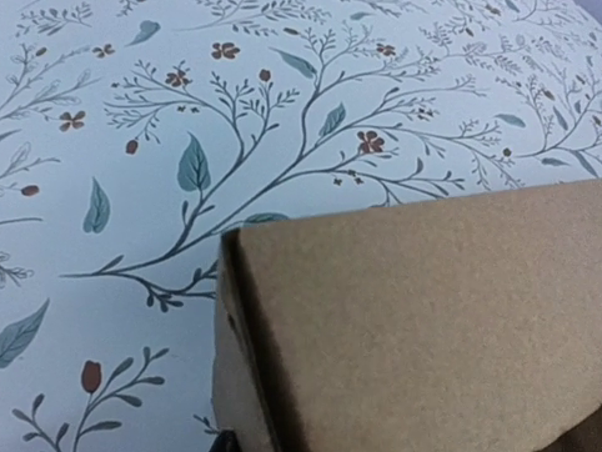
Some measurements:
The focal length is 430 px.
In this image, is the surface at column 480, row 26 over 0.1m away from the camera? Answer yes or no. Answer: Yes.
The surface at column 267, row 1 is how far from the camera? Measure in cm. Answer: ~25.8cm.
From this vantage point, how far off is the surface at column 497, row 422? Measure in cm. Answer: ~5.0cm.
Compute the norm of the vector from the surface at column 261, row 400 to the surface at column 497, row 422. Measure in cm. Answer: ~3.2cm.
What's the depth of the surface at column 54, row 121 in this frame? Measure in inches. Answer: ~6.9in.
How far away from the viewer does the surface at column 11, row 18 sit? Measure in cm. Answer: ~20.7cm.
